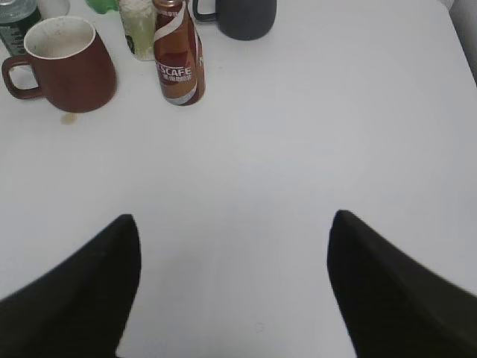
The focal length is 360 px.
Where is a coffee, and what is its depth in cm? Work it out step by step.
Position in the image: (178, 56)
Endpoints: (153, 54), (202, 50)
Size in the image = √((202 − 153)² + (54 − 50)²) = 49 px
Physical size ≈ 5.4 cm
Distance = focal length × physical size ÷ size in the image = 360 × 5.4 ÷ 49 = 39.7 cm
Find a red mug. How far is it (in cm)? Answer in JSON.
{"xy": [63, 63], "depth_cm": 39.2}
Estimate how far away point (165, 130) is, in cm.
44.0
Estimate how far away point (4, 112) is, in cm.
45.3
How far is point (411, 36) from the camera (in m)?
0.545
